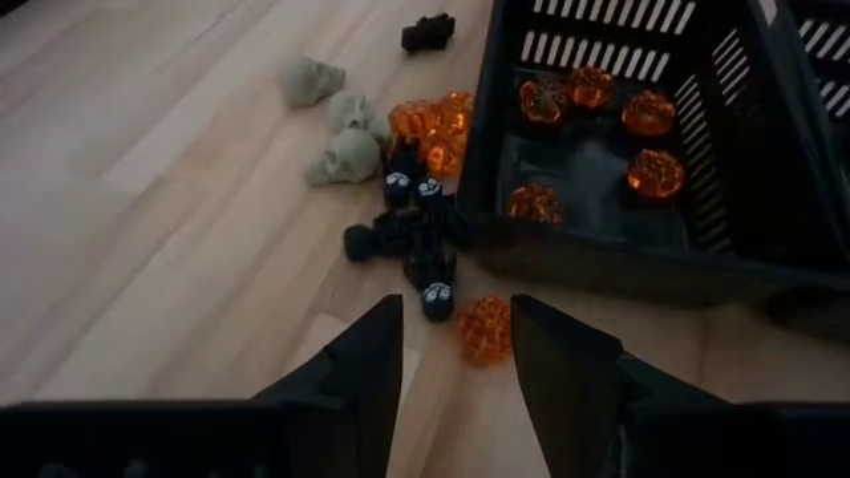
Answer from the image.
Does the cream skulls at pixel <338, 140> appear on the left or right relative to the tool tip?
left

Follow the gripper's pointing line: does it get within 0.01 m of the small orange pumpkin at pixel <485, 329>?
no

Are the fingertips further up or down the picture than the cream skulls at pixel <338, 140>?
down

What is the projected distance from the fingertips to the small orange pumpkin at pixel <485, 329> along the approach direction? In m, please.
0.037 m

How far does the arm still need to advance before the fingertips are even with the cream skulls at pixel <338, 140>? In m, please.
0.090 m

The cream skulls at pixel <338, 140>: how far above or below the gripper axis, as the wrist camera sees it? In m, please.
0.034 m up

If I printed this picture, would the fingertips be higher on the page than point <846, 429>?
yes

